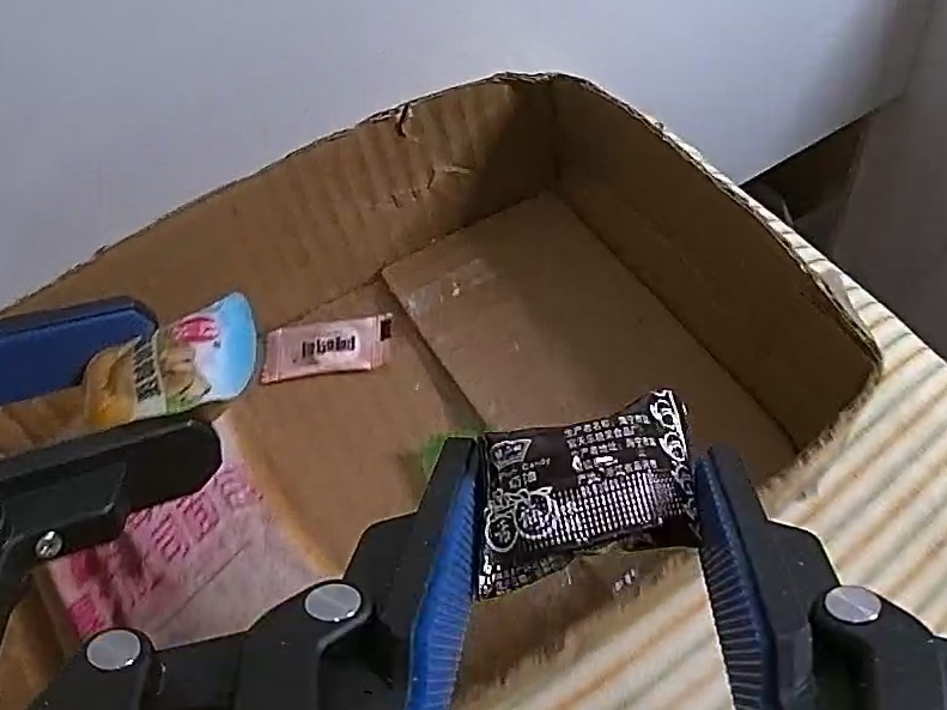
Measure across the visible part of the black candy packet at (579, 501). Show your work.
True size ~ 2.1 cm
Edges: (560, 426), (593, 552)
Size in pixels = sqrt((593 - 560)**2 + (552 - 426)**2) = 130 px
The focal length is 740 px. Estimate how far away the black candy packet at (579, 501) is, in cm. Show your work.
Depth = focal length * true size / size in pixels = 740 * 2.1 / 130 = 12.0 cm
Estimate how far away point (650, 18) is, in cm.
35.1
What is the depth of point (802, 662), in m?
0.072
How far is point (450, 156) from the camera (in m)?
0.267
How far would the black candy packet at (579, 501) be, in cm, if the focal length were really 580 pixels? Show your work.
Depth = focal length * true size / size in pixels = 580 * 2.1 / 130 = 9.4 cm
